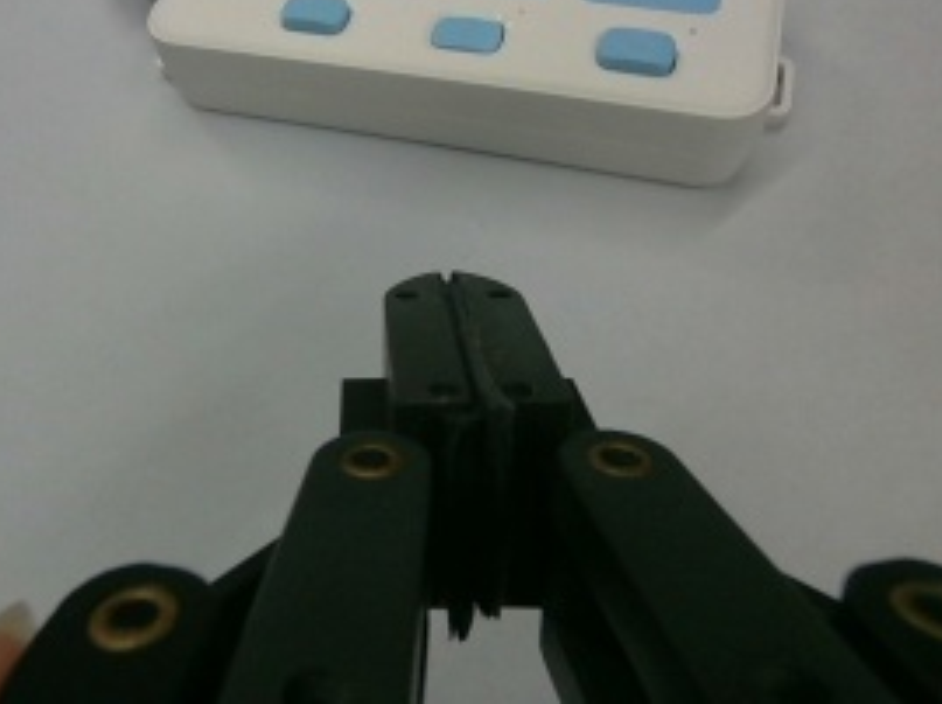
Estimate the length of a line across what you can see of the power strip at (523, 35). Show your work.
Real span ≈ 16.5 cm
Opposite edges: (157, 5), (778, 57)
Span in pixels = √((778 − 157)² + (57 − 5)²) = 623 px
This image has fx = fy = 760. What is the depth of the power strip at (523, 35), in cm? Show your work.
Depth = focal length × real span / span in pixels = 760 × 16.5 / 623 = 20.1 cm
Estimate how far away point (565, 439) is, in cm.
7.8
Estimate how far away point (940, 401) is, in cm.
16.2
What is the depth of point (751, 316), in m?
0.178
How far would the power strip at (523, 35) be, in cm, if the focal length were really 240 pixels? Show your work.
Depth = focal length × real span / span in pixels = 240 × 16.5 / 623 = 6.4 cm
